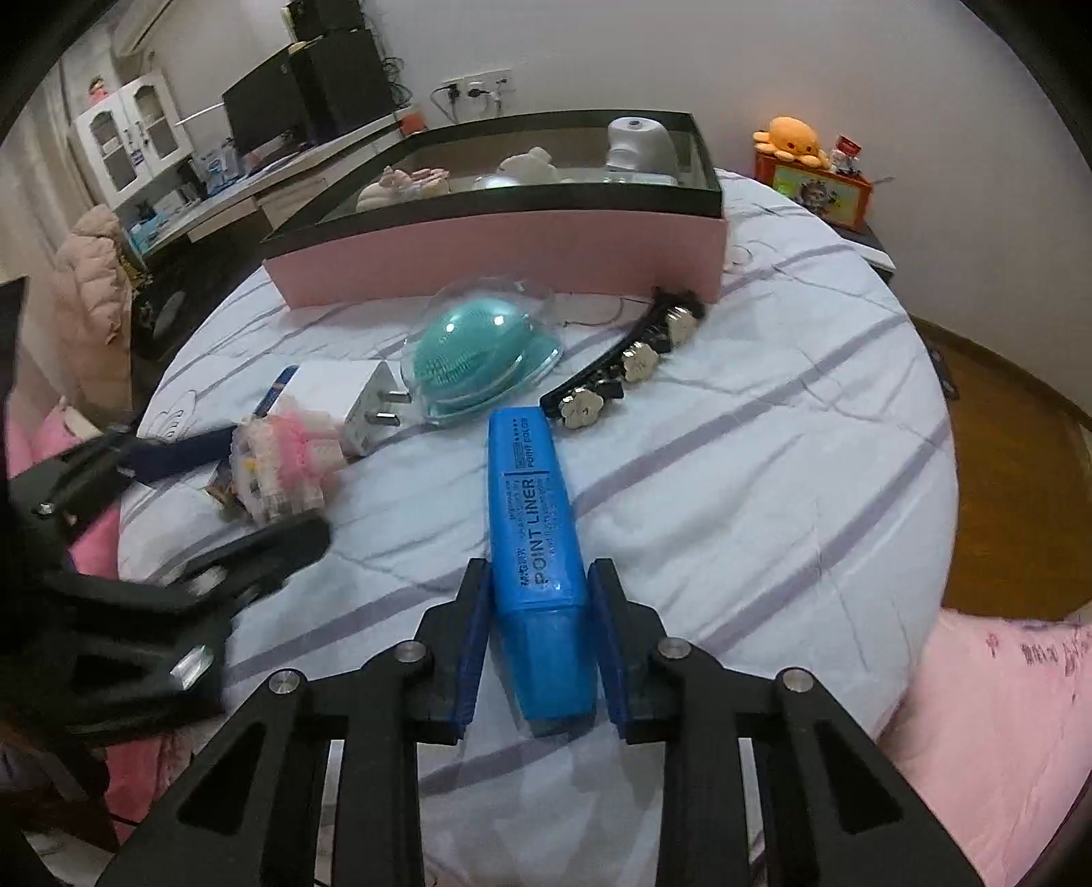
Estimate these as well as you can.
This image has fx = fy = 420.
Query: The blue highlighter marker at (533, 505) — depth? No need to be exact.
Result: 12 cm
Query: What distance separates the blue highlighter marker at (533, 505) from the black flower hair clip at (622, 362)? No need to be exact.
Result: 7 cm
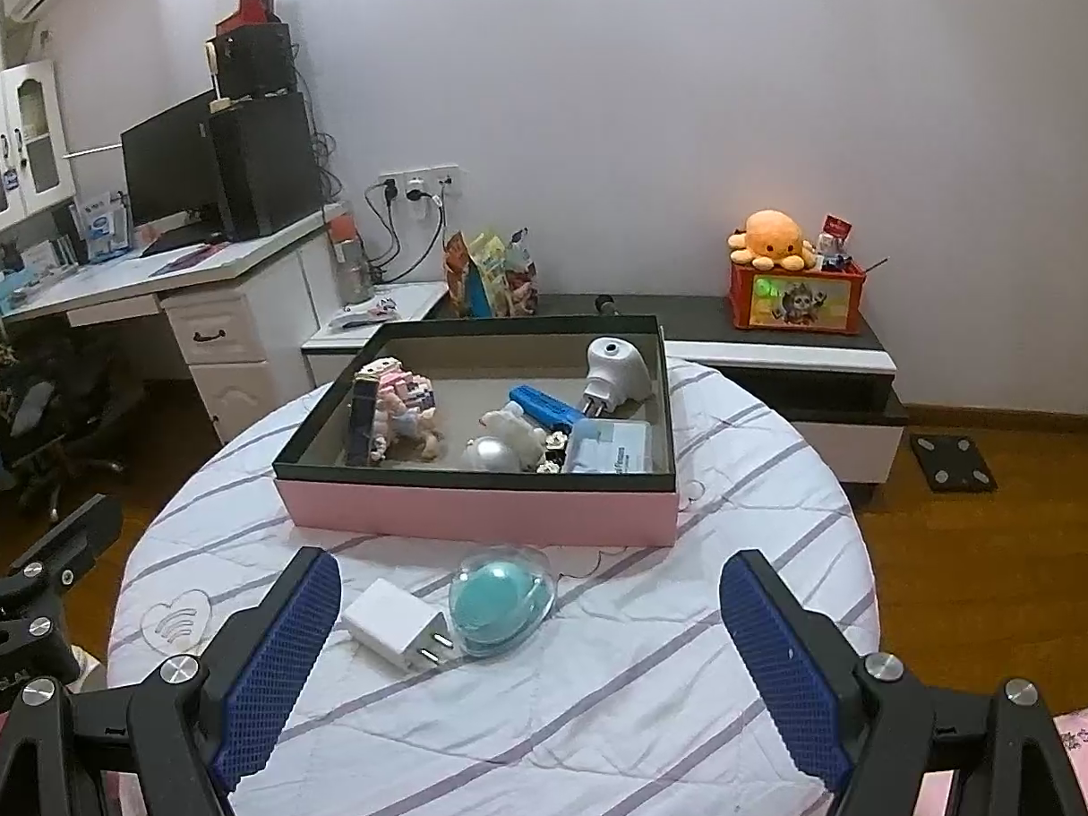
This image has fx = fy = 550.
Query: The pink box at (475, 510) — depth? No need to be exact.
Result: 35 cm
Query: What distance separates the white charger at (395, 626) from the pink box at (475, 510)? No need to be exact.
Result: 9 cm
